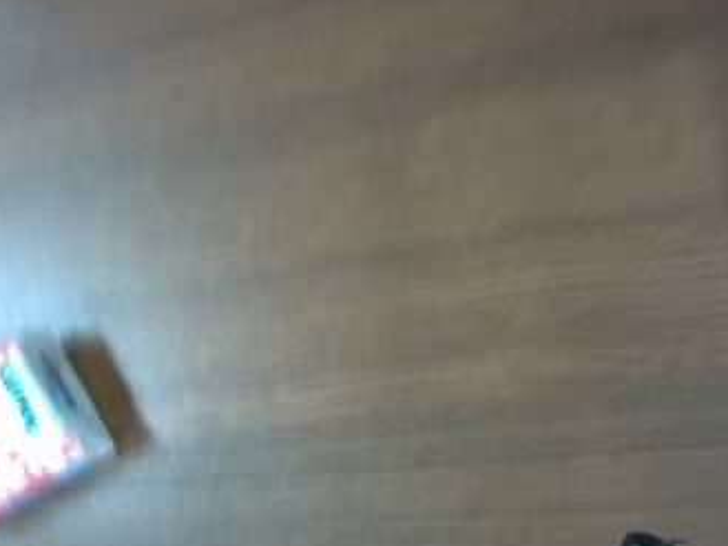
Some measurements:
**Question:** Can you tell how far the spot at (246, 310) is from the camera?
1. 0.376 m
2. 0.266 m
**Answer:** 2.

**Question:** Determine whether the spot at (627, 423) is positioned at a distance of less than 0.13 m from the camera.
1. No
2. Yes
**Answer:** 1.

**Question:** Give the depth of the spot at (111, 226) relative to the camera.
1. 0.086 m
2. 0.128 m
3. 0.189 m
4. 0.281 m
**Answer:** 4.

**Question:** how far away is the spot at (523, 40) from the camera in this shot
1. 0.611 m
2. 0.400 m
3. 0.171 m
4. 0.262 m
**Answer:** 4.

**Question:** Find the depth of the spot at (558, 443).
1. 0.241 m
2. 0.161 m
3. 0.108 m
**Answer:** 1.

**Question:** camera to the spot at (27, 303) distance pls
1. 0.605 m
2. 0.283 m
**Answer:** 2.

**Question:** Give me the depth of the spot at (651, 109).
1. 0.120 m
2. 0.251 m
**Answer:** 2.

